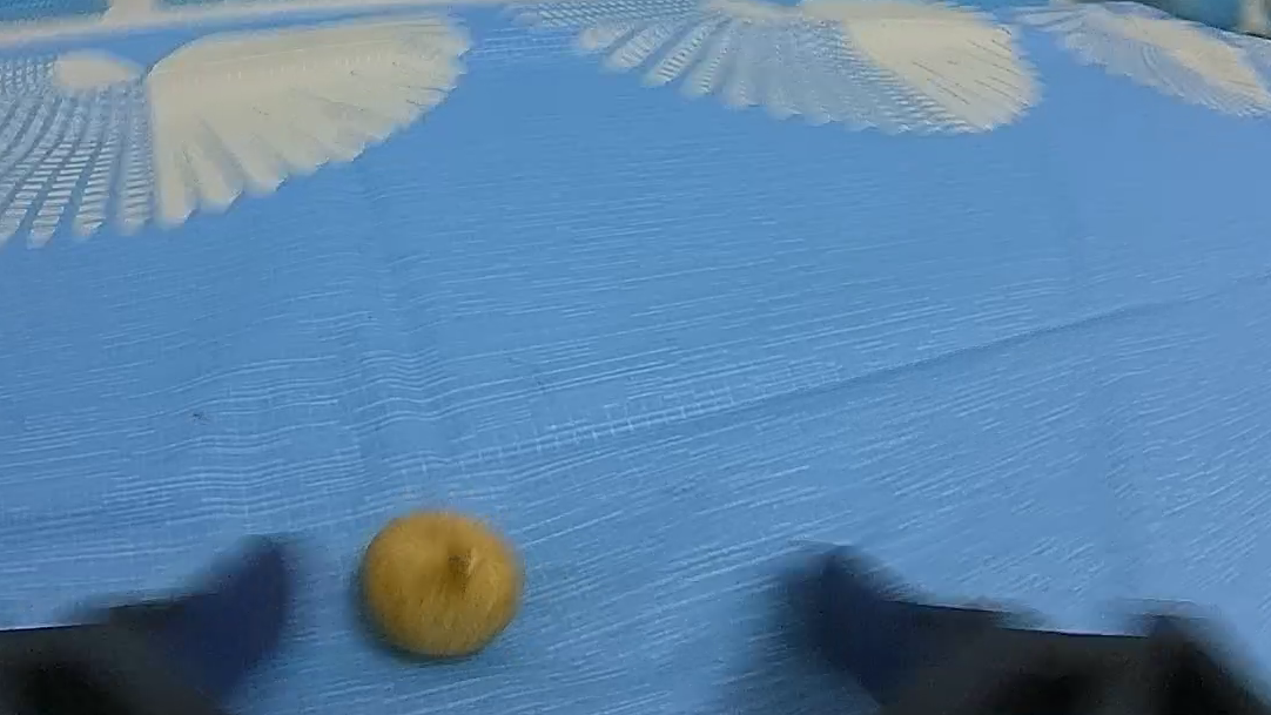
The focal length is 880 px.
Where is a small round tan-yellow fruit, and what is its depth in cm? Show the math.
Position in the image: (439, 574)
Edge pixels: (362, 583), (519, 583)
Span in the image = 519 − 362 = 157 px
Actual span ≈ 2.6 cm
Depth = focal length × actual span ÷ span in the image = 880 × 2.6 ÷ 157 = 14.6 cm
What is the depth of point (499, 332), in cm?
20.5
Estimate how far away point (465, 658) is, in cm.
13.9
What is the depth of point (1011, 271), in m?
0.241
